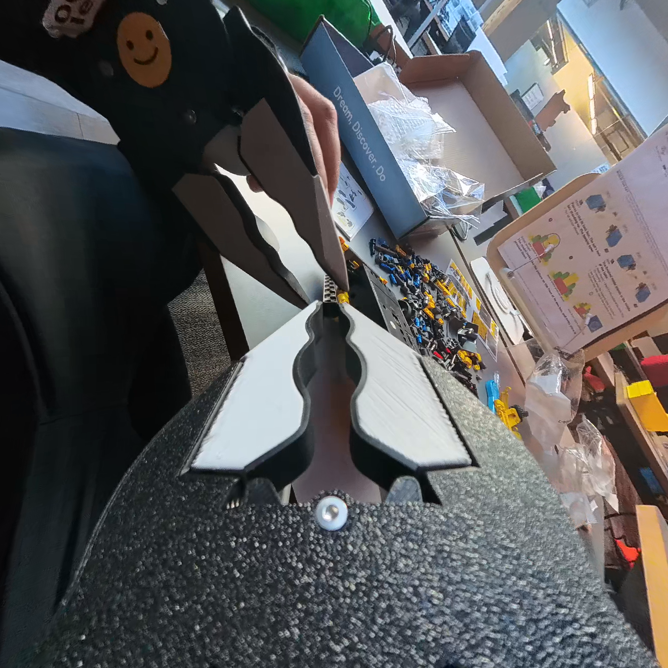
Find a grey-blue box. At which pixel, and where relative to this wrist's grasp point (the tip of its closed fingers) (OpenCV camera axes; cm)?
(368,159), offset (5.1, -24.1, 25.7)

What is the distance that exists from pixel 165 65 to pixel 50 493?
24.5cm

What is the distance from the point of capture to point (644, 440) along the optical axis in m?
1.339

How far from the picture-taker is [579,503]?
459 millimetres

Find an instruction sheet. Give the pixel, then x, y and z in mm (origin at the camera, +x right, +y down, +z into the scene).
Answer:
[593,260], at (497, -141, 538)

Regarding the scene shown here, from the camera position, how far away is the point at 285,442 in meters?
0.068

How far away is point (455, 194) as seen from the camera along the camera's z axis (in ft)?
1.627

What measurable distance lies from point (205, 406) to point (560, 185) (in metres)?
5.802

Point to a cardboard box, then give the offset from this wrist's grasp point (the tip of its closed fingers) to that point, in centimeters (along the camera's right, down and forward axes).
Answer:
(480, 119), offset (33.8, -47.8, 49.0)

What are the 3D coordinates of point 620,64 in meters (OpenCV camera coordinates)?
(4.512, -4.243, 4.419)

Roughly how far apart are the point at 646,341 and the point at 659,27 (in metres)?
4.652

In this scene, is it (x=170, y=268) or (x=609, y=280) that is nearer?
(x=170, y=268)

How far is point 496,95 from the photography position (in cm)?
62.4

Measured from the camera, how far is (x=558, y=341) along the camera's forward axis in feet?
1.885

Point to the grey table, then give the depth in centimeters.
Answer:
(260, 300), 22.9 centimeters

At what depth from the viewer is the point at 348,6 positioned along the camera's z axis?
17.76 inches

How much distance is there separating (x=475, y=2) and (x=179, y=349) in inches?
298.32

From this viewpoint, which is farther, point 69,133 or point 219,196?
point 69,133

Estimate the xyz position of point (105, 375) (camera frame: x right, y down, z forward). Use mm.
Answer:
(-188, 35, 231)

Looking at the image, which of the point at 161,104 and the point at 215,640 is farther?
the point at 161,104

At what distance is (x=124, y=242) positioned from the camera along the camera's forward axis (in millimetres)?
266
